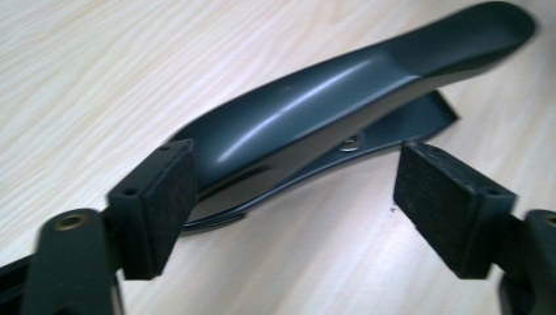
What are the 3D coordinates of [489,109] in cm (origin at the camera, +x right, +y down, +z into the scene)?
(18.5, -4.2, 24.7)

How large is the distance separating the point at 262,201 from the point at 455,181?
129 millimetres

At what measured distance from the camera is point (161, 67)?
0.24 meters

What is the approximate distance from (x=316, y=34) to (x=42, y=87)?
232 millimetres

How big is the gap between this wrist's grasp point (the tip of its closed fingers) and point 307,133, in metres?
0.02

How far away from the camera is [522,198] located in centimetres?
21.4

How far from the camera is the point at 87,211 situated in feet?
0.23

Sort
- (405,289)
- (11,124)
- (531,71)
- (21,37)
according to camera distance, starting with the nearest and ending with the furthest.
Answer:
1. (405,289)
2. (11,124)
3. (21,37)
4. (531,71)

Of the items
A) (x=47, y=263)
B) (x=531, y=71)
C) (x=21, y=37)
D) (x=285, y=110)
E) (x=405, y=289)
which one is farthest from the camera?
(x=531, y=71)

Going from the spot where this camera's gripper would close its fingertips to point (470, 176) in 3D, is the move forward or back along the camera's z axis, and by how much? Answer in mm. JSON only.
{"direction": "back", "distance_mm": 34}

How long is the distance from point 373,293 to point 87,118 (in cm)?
23.5

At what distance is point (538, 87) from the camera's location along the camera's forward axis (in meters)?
0.26

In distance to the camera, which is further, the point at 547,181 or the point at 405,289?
the point at 547,181

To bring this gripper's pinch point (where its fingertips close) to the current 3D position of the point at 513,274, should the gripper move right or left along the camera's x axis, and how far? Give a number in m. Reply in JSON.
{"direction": "right", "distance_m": 0.045}

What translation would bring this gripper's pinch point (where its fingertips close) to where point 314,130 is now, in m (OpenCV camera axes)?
(0.006, -0.014, 0.010)

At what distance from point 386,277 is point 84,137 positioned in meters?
0.23

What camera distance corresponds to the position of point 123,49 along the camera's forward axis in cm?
24.1

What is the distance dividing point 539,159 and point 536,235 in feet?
0.76

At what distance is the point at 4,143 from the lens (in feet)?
0.65

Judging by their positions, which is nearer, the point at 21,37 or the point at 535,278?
the point at 535,278

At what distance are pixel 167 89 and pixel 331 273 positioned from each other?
184 millimetres

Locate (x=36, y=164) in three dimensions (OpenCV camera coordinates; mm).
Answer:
(-166, 5, 194)

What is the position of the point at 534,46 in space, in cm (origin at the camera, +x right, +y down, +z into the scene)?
(25.9, -11.2, 28.5)

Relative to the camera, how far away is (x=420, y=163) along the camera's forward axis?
0.293 feet

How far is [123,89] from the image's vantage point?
0.736ft

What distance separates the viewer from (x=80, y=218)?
69mm

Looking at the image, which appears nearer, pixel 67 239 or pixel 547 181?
pixel 67 239
